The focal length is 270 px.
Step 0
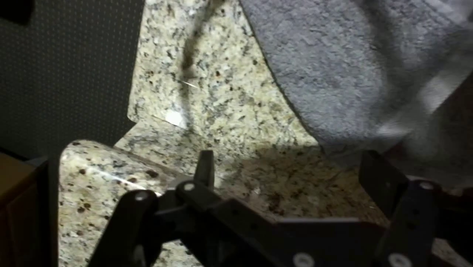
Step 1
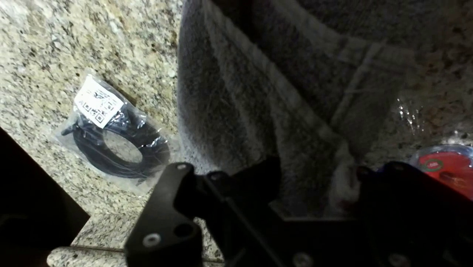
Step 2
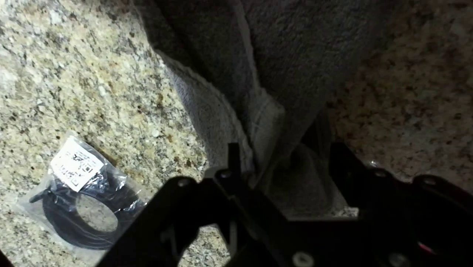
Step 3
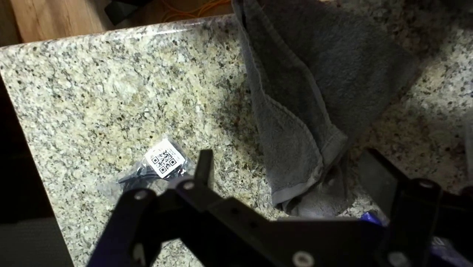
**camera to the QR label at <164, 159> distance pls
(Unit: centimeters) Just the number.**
46.6

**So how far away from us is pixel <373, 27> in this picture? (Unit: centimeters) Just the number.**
35.5

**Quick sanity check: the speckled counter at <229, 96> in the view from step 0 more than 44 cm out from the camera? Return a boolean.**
false

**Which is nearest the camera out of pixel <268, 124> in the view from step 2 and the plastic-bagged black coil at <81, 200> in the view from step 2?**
pixel <268, 124> in the view from step 2

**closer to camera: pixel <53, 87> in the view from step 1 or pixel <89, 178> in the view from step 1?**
pixel <53, 87> in the view from step 1

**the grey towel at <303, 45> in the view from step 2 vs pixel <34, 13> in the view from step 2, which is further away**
pixel <34, 13> in the view from step 2

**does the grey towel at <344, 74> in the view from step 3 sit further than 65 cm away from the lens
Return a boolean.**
false

